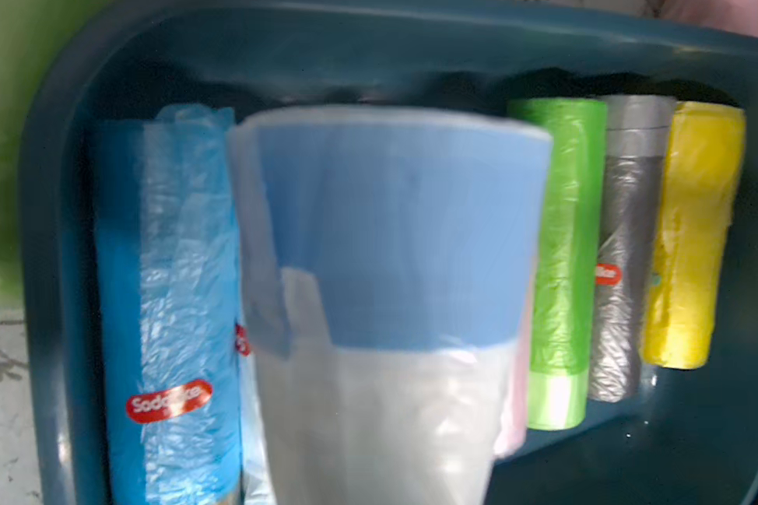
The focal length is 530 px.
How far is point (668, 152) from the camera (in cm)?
26.8
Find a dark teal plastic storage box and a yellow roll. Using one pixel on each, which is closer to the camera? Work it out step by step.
Dark teal plastic storage box: at (615, 495), depth ≈ 30.3 cm
Yellow roll: at (708, 135), depth ≈ 26.7 cm
Depths: 26.7 < 30.3
Closer to the camera: yellow roll
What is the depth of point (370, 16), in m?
0.146
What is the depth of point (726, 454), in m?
0.311
